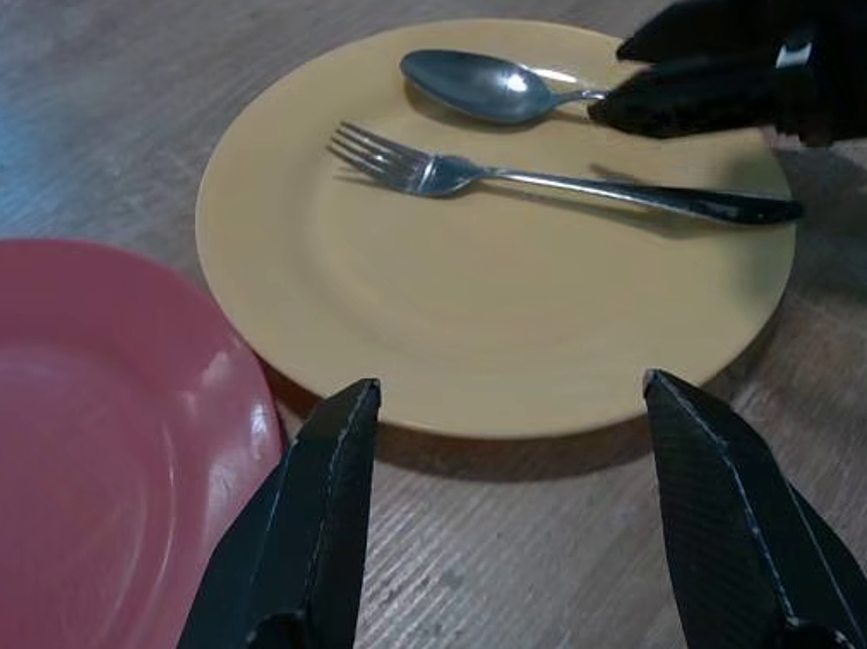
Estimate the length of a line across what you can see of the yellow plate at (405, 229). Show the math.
Actual size ~ 21.3 cm
Endpoints: (197, 229), (792, 229)
Size in pixels = 792 - 197 = 595 px
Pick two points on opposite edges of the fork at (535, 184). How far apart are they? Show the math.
Actual size ~ 17.3 cm
Endpoints: (329, 149), (759, 224)
Size in pixels = sqrt((759 - 329)**2 + (224 - 149)**2) = 436 px
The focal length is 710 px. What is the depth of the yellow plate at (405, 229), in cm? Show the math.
Depth = focal length * actual size / size in pixels = 710 * 21.3 / 595 = 25.4 cm
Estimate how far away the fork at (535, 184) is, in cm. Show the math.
Depth = focal length * actual size / size in pixels = 710 * 17.3 / 436 = 28.2 cm
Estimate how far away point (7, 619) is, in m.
0.193
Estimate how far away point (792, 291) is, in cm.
26.3
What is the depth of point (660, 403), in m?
0.104
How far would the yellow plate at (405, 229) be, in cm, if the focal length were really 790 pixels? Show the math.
Depth = focal length * actual size / size in pixels = 790 * 21.3 / 595 = 28.3 cm
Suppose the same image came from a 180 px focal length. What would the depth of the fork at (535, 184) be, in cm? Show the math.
Depth = focal length * actual size / size in pixels = 180 * 17.3 / 436 = 7.1 cm
